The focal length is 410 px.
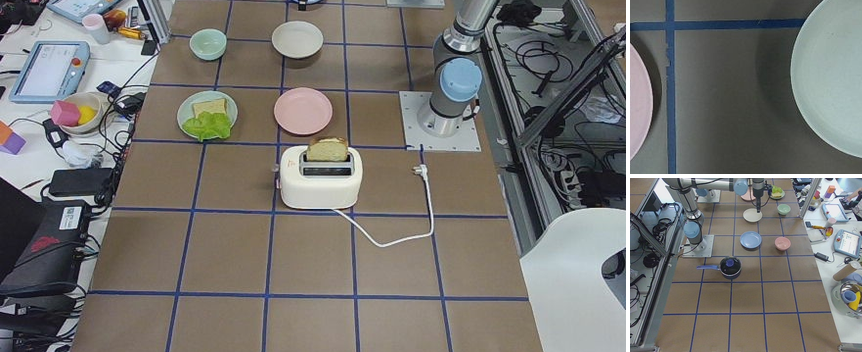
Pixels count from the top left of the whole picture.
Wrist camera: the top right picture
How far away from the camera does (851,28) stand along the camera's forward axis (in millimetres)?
481

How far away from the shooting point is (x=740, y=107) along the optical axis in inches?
19.25

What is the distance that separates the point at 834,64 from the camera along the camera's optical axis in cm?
48.5

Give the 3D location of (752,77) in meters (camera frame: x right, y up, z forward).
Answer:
(0.007, 0.011, 0.485)

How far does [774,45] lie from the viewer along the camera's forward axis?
48.3 cm

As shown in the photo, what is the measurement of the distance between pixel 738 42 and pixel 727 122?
9.5cm

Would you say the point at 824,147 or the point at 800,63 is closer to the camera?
the point at 800,63

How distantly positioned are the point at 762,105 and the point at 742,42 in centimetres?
7.9

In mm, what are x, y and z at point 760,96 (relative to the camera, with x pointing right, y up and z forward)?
(17, -11, 490)

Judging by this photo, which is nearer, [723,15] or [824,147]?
[723,15]

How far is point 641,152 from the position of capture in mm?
484

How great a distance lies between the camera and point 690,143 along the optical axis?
48.9 centimetres

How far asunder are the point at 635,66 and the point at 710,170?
0.500ft

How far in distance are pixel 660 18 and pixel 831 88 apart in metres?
0.21

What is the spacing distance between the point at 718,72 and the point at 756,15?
7.9cm

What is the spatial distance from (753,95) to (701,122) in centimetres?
6.9

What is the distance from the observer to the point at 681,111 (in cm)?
48.2

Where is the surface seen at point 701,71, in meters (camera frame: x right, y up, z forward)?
(-0.051, 0.018, 0.478)

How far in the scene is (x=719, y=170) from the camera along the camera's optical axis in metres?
0.50

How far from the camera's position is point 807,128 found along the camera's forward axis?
1.644 feet
